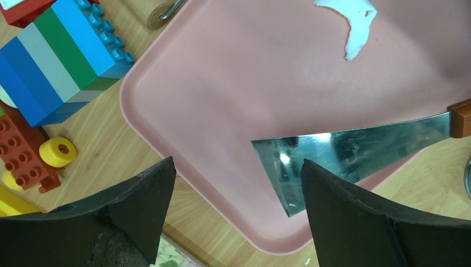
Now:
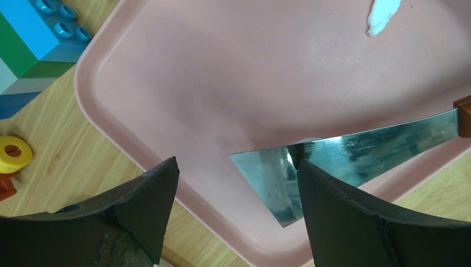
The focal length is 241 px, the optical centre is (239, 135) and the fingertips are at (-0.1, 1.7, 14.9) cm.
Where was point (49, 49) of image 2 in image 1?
[107, 68]
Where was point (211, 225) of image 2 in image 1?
[224, 214]
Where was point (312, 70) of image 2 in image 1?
[304, 86]
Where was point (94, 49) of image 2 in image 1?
[136, 69]
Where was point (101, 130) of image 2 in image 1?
[136, 131]
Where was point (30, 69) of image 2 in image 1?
[90, 83]
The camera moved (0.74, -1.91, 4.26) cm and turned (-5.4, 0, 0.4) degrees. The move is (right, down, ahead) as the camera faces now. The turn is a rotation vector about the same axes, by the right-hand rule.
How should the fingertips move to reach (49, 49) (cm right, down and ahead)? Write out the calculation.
In image 1: (107, 68)
Lens distortion: small
Corrected for the turn = (107, 68) rotated by (5.4, 0, -0.4) degrees = (102, 44)
Disparity in x = 102 - 49 = 53 px
Pixels from centre = 102 - 239 = -137 px
Depth = (focal length * move right - pixels from centre * move ahead) / disparity = (241 * 0.74 - (-137) * 4.26) / 53 = (178.34 - (-583.62)) / 53 = 761.96 / 53 = 14.4 cm
Right of the camera: about -11.5 cm
Down from the camera: about -5.2 cm
From the fingertips = (right, down, depth) - fingertips = (-11.5, -5.2, 14.4) - (-0.1, 1.7, 14.9) = (-11.4, -6.9, -0.5) cm
If I closed now, would that point be between the fingertips? no
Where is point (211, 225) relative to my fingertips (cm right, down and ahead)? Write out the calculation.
In image 1: (224, 214)
Lens distortion: small
Corrected for the turn = (224, 214) rotated by (5.4, 0, -0.4) degrees = (225, 190)
Disparity in y = 190 - 225 = -35 px
Pixels from centre = 190 - 135 = 55 px
Depth = (focal length * move down - pixels from centre * move ahead) / disparity = (241 * (-1.91) - 55 * 4.26) / (-35) = (-460.31 - 234.3) / (-35) = -694.61 / (-35) = 19.8 cm
Right of the camera = (x - centre x) * depth / focal length = (211 - 239) * 19.8 / 241 = -2.3 cm
Down from the camera = (y - centre y) * depth / focal length = (225 - 135) * 19.8 / 241 = 7.4 cm
From the fingertips = (right, down, depth) - fingertips = (-2.3, 7.4, 19.8) - (-0.1, 1.7, 14.9) = (-2.2, 5.7, 4.9) cm
If I closed now, would that point be between the fingertips? no
